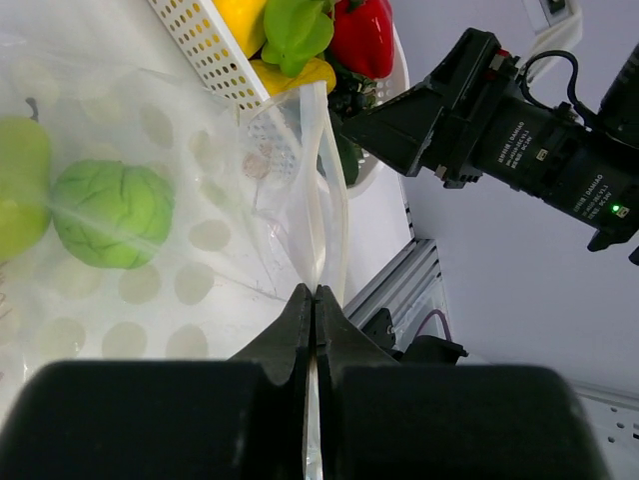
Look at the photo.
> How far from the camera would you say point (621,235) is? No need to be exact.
approx. 10 inches
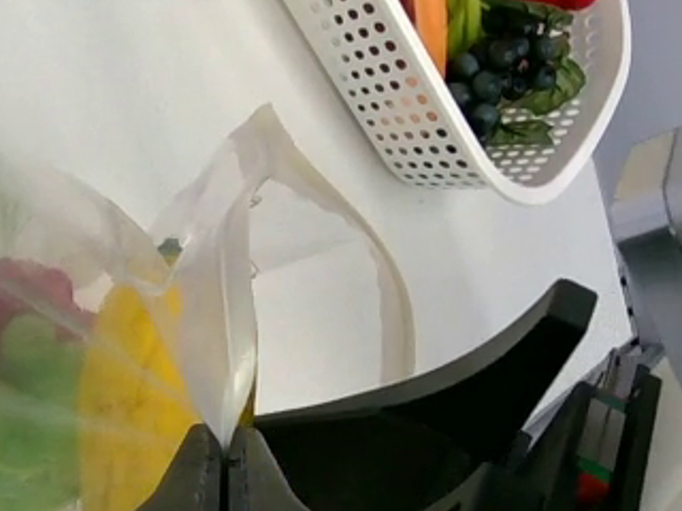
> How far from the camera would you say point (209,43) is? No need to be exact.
approx. 18 inches
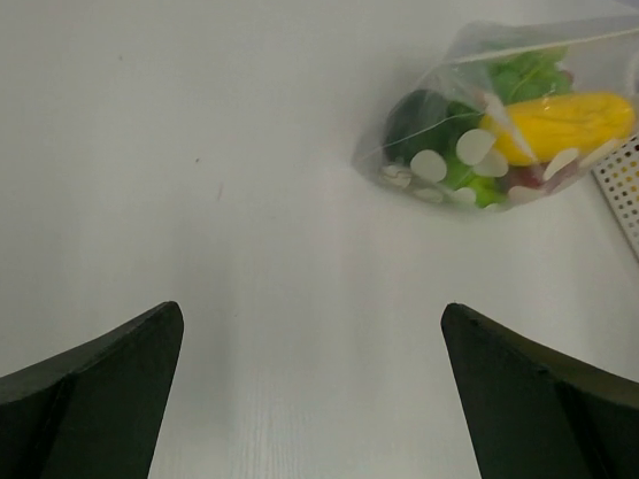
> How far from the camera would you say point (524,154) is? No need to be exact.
approx. 13 inches
